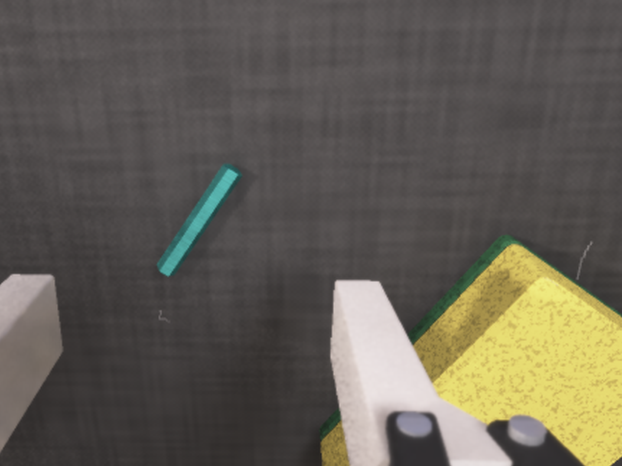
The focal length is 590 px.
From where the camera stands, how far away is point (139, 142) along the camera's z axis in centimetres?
17.0

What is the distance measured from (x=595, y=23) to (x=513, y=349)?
0.090 m

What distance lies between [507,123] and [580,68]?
0.023m

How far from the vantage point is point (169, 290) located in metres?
0.190

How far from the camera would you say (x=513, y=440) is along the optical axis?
81 millimetres

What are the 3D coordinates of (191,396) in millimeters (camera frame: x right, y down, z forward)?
(-43, 58, 207)

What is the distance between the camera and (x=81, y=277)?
18.6 cm

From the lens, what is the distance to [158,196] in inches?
6.95

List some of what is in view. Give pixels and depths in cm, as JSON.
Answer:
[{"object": "sponge", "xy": [537, 361], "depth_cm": 16.9}]

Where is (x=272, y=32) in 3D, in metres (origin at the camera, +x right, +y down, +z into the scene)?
(-0.011, -0.055, 0.160)

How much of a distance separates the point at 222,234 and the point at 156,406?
2.85 inches

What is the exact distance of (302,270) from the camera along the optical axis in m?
0.189

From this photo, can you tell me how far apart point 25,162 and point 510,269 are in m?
0.146

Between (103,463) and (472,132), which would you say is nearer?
(472,132)

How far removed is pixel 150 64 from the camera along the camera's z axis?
16.1 cm

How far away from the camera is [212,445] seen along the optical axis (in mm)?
216
